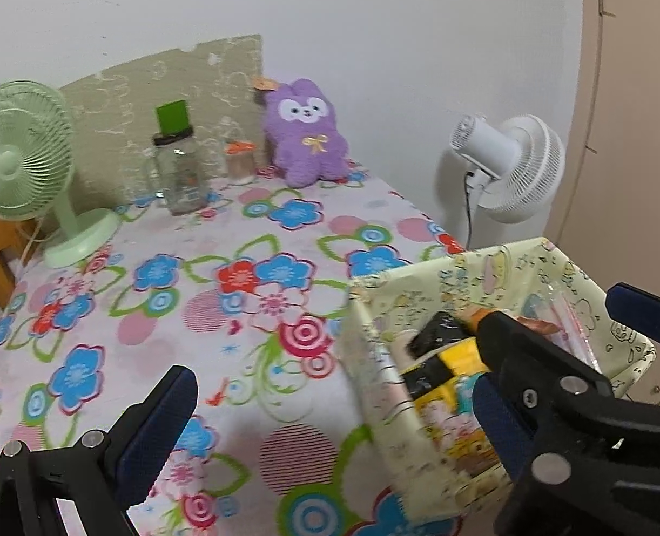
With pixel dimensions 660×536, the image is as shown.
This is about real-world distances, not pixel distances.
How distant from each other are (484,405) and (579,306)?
0.648ft

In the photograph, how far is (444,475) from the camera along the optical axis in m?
0.116

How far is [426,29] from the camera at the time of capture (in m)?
0.599

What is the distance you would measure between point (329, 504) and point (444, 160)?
85.1 centimetres

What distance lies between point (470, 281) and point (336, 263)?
0.181 m

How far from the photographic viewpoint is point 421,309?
246 mm

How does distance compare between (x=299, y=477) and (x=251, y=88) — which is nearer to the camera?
(x=299, y=477)

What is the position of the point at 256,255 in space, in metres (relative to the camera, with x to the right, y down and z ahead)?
(-0.094, -0.016, 0.415)

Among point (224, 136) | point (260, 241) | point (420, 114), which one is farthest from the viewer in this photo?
point (420, 114)

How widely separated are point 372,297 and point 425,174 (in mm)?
708

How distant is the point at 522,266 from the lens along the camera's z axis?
25.6 cm

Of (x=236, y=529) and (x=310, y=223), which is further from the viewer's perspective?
(x=310, y=223)

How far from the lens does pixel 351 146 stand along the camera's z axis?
71.9cm

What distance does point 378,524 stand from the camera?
0.564 feet

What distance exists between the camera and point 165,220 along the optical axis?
512 millimetres

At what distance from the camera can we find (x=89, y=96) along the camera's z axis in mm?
439

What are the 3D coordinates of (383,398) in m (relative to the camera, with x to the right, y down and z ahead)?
(0.028, 0.068, 0.161)
